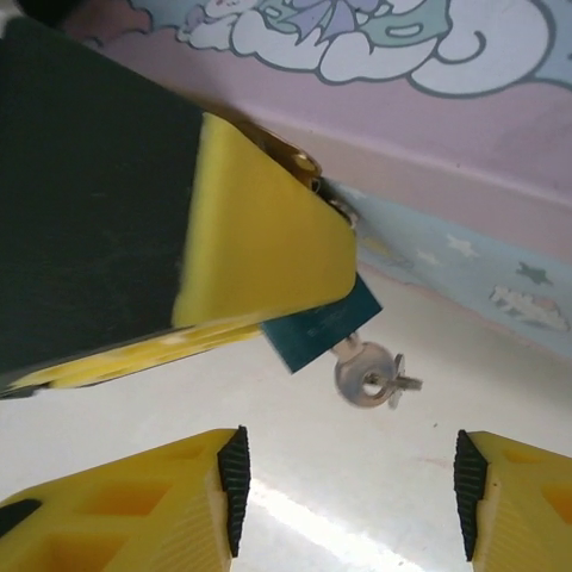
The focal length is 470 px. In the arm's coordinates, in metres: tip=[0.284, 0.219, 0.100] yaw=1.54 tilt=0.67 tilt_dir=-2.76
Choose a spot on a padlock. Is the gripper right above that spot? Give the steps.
Padlock: pixel (324, 330)
Spot straight below the gripper: (420, 407)
Offset right in the image: about -0.007 m
Offset up in the image: about 0.025 m
Image right, in the arm's axes = (cos(yaw), sin(yaw)) = (cos(1.54), sin(1.54)) = (0.031, 1.000)
Image up, in the arm's axes = (-sin(yaw), cos(yaw)) = (-1.000, 0.031)
Move = offset right * image right + offset up * image up = -0.007 * (0.031, 1.000) + 0.025 * (-1.000, 0.031) = (-0.025, -0.006) m
Target = tip + move = (0.284, 0.219) + (-0.025, -0.006) = (0.259, 0.213) m
Distance to move = sqrt((-0.025)^2 + (-0.006)^2) = 0.026 m
Lined up (within 0.02 m)? 0.026 >= 0.02, so no
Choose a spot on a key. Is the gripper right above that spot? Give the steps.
Key: pixel (370, 374)
Spot straight below the gripper: (420, 407)
Offset right in the image: about 0.001 m
Offset up in the image: about 0.015 m
Image right, in the arm's axes = (cos(yaw), sin(yaw)) = (cos(1.54), sin(1.54)) = (0.031, 1.000)
Image up, in the arm's axes = (-sin(yaw), cos(yaw)) = (-1.000, 0.031)
Move = offset right * image right + offset up * image up = 0.001 * (0.031, 1.000) + 0.015 * (-1.000, 0.031) = (-0.015, 0.001) m
Target = tip + move = (0.284, 0.219) + (-0.015, 0.001) = (0.269, 0.220) m
Distance to move = sqrt((-0.015)^2 + 0.001^2) = 0.015 m
Lined up (within 0.02 m)? 0.015 < 0.02, so yes
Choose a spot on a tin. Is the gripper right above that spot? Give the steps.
Tin: pixel (539, 143)
Spot straight below the gripper: (420, 407)
Offset right in the image: about 0.036 m
Offset up in the image: about 0.048 m
Image right, in the arm's axes = (cos(yaw), sin(yaw)) = (cos(1.54), sin(1.54)) = (0.031, 1.000)
Image up, in the arm's axes = (-sin(yaw), cos(yaw)) = (-1.000, 0.031)
Move = offset right * image right + offset up * image up = 0.036 * (0.031, 1.000) + 0.048 * (-1.000, 0.031) = (-0.047, 0.037) m
Target = tip + move = (0.284, 0.219) + (-0.047, 0.037) = (0.237, 0.256) m
Distance to move = sqrt((-0.047)^2 + 0.037^2) = 0.060 m
Lined up (within 0.02 m)? 0.060 >= 0.02, so no
